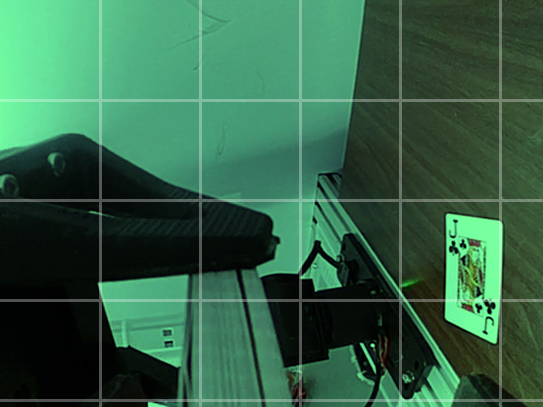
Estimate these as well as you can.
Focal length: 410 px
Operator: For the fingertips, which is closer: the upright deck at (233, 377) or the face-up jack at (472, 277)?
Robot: the upright deck
